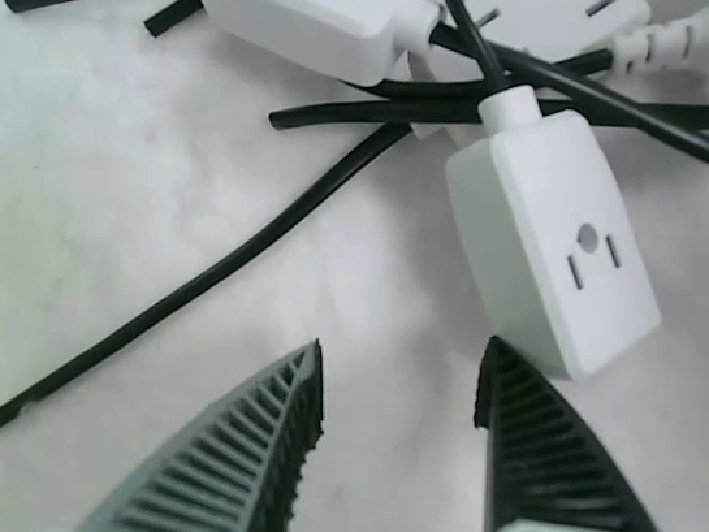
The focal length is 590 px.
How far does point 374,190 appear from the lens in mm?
147

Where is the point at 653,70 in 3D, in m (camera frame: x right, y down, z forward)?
(0.067, -0.044, 0.131)

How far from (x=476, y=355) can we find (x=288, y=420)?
0.173 feet

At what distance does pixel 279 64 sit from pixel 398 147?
0.041m

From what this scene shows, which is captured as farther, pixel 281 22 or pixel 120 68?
pixel 120 68

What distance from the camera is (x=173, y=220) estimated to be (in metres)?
0.152

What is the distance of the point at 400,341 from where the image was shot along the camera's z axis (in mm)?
139

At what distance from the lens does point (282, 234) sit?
0.478 ft

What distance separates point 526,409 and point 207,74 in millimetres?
118

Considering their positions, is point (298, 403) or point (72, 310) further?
point (72, 310)

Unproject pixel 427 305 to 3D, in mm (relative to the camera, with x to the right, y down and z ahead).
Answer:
(17, 9, 140)

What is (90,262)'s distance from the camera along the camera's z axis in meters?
0.153

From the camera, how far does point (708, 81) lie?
0.461 feet

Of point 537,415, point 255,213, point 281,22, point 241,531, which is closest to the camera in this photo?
point 241,531

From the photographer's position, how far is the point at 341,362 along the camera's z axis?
140 millimetres

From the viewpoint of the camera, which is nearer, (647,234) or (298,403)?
(298,403)

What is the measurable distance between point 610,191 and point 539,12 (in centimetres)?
4.7

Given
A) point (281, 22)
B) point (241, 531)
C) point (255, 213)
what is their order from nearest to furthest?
point (241, 531) < point (281, 22) < point (255, 213)

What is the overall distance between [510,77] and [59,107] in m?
0.122

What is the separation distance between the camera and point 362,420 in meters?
0.137

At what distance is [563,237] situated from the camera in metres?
0.110

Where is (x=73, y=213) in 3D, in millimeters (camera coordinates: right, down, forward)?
(-75, -14, 157)

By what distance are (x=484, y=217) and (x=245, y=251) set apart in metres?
0.060
